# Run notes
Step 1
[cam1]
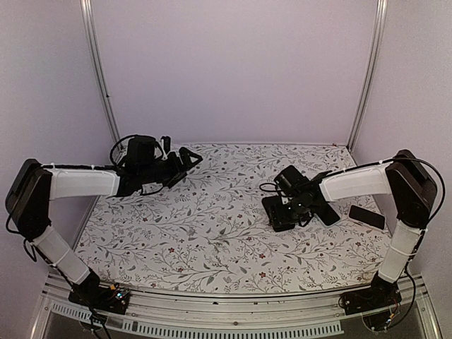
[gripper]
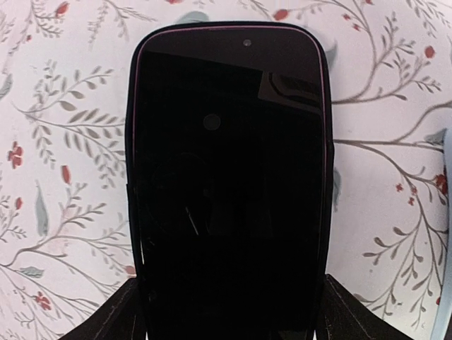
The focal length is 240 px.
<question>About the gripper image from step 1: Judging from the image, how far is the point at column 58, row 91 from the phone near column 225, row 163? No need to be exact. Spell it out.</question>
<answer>Ten centimetres.</answer>
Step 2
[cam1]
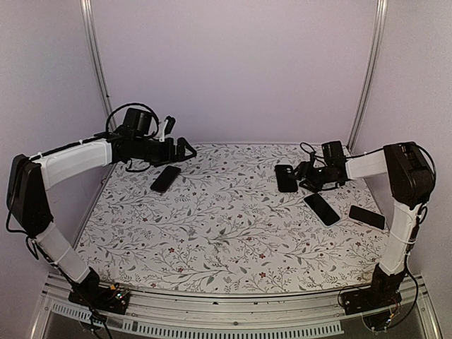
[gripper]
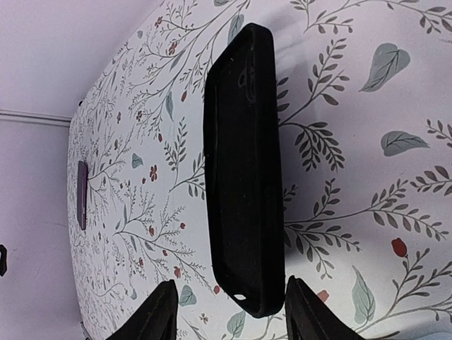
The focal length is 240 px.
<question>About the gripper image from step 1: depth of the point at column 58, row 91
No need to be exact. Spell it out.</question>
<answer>Ten centimetres.</answer>
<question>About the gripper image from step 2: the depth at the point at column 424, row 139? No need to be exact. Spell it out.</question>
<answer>Eight centimetres.</answer>
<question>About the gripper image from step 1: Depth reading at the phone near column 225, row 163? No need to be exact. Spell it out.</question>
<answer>Nine centimetres.</answer>
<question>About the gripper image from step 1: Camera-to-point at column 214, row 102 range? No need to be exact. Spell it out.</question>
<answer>Nine centimetres.</answer>
